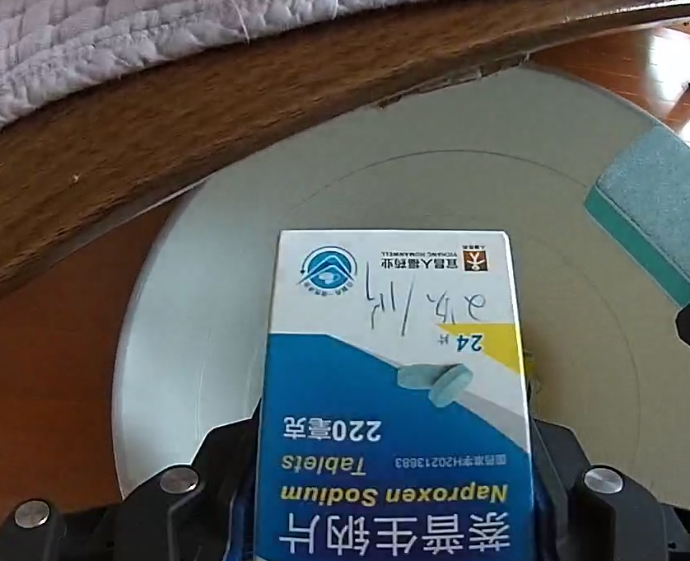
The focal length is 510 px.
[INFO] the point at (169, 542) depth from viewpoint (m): 0.064
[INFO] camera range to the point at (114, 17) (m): 0.096
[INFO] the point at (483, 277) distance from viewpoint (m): 0.090
